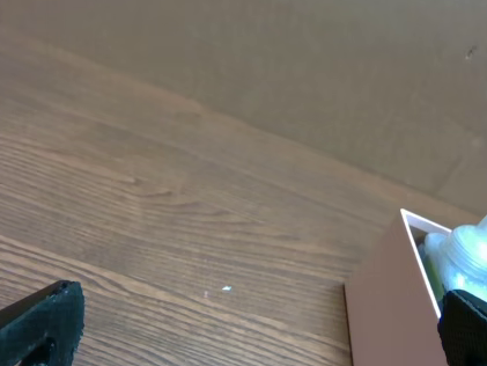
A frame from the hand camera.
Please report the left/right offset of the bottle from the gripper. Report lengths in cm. 15.1 to the right
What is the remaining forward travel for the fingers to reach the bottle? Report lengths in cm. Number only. 14.8
